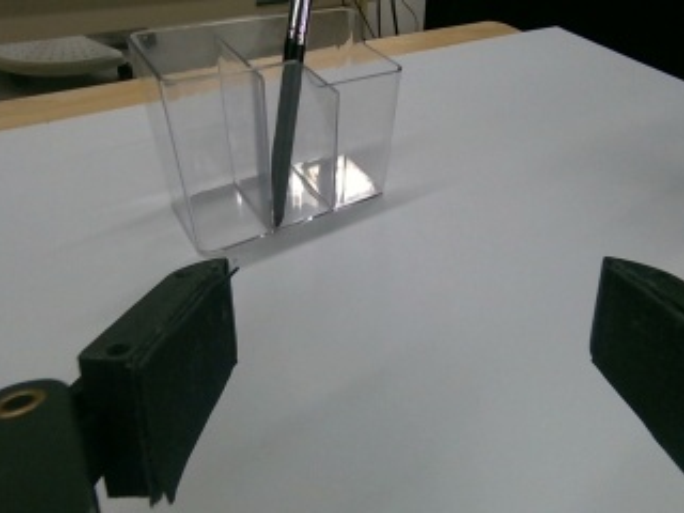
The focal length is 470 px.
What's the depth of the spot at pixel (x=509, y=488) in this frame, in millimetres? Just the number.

178

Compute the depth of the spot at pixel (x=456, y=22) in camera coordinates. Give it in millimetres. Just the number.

1460

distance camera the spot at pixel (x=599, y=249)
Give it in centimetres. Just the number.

28.2

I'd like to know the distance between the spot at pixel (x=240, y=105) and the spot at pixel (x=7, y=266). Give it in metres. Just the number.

0.154

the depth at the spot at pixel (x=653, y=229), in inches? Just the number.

11.8

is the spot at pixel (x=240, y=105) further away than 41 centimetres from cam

no

